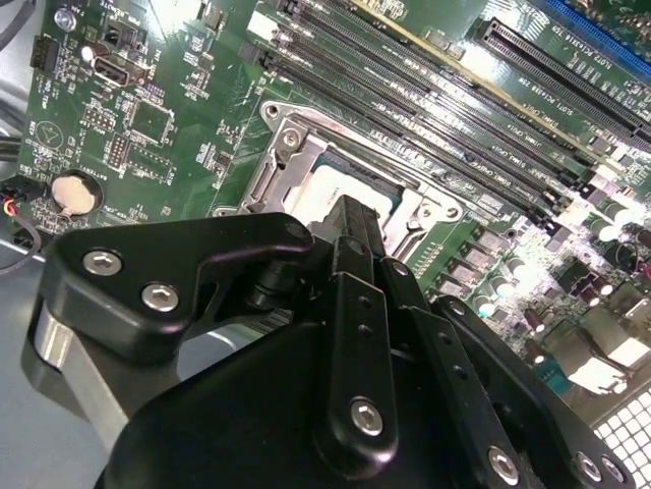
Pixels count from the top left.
- Is the camera more than 7 cm away from the spot at pixel (204, 142)? Return JSON.
- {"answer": true}
- Give the 3D distance separating the spot at pixel (204, 142) and the spot at pixel (525, 47). Answer in cm. Return JSON.
- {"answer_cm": 13.7}
- In terms of depth, which comes first from the camera: the spot at pixel (100, 257) or the spot at pixel (571, 136)? Return JSON.
- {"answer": "spot at pixel (100, 257)"}
- Report the point-to-point distance between the spot at pixel (100, 257) and the spot at pixel (563, 417). Answer in cm. Return JSON.
- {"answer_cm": 10.2}
- When you look at this picture and think about how far things are from the camera, which would you say is nearer, the spot at pixel (563, 417) or the spot at pixel (378, 272)? Return JSON.
- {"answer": "spot at pixel (563, 417)"}
